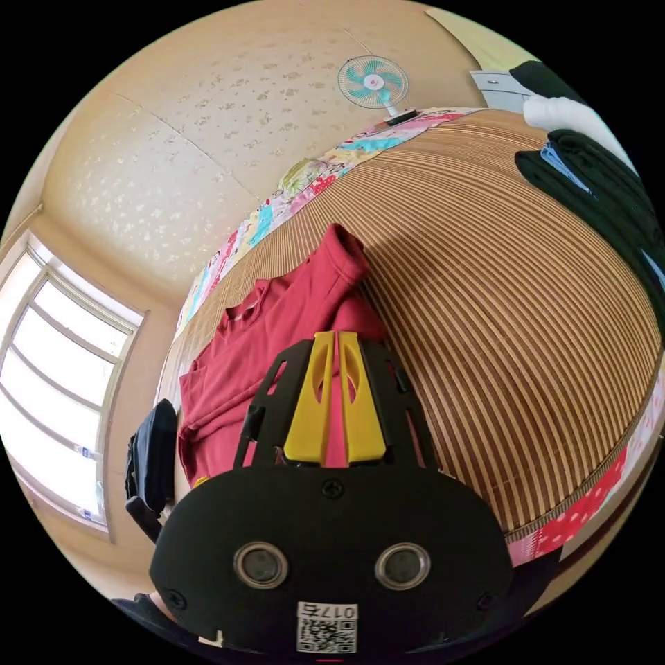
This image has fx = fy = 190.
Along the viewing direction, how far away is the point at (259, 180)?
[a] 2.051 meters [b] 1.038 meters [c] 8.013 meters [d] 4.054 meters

b

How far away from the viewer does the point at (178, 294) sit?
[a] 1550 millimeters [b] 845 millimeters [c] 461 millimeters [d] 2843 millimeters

a

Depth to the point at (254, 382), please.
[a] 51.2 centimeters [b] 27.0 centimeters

b

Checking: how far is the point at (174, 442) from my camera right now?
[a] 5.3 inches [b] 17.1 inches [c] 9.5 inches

b

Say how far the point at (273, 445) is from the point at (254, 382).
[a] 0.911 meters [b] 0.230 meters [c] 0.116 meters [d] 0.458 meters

b

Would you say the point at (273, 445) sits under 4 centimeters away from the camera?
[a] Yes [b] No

b

